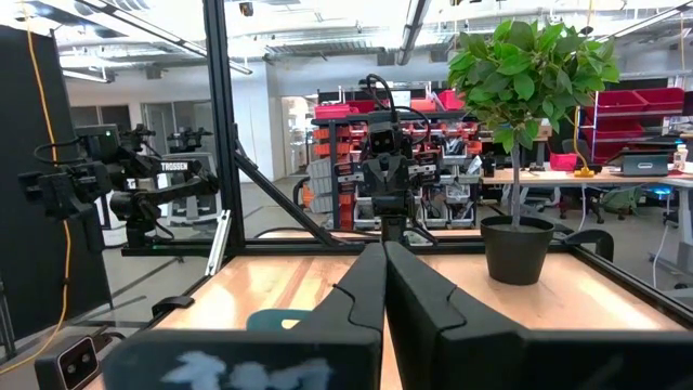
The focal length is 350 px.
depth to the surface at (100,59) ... 4.71 meters.
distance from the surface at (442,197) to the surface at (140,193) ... 1.82 meters.
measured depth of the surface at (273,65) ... 4.89 meters.
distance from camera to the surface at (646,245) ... 2.80 meters.
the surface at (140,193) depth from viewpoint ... 0.76 meters.
